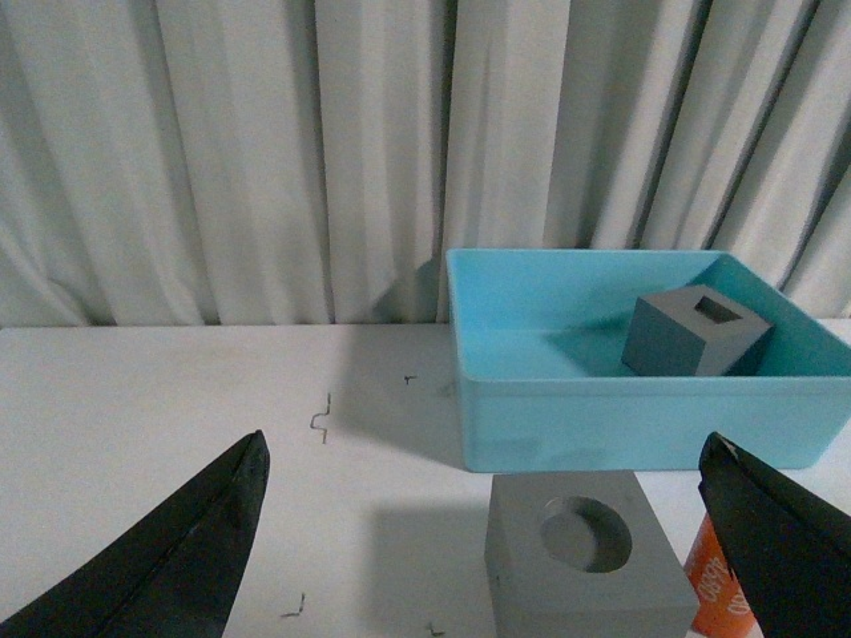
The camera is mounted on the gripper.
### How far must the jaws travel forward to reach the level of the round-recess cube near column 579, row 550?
About 118 mm.

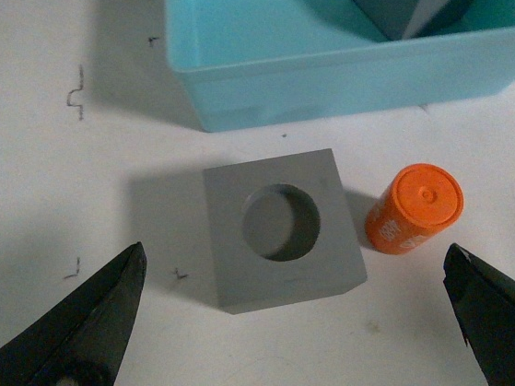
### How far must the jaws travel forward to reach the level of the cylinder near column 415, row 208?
About 111 mm.

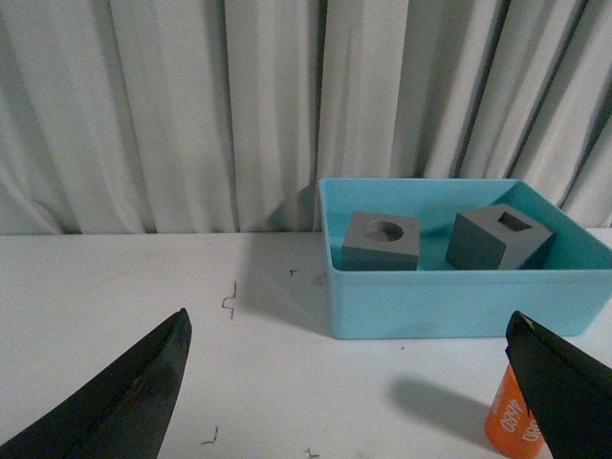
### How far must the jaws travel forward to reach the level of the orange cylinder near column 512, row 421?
About 112 mm.

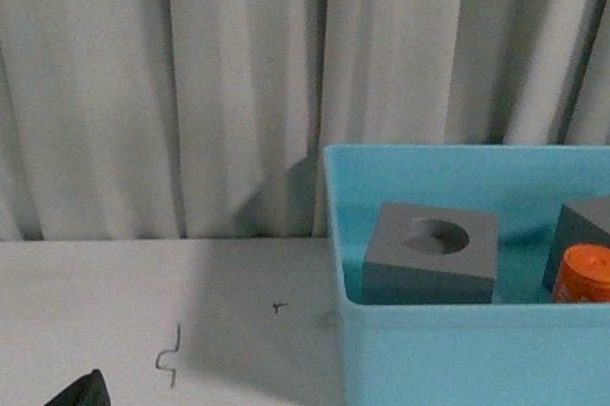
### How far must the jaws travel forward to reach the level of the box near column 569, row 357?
About 236 mm.

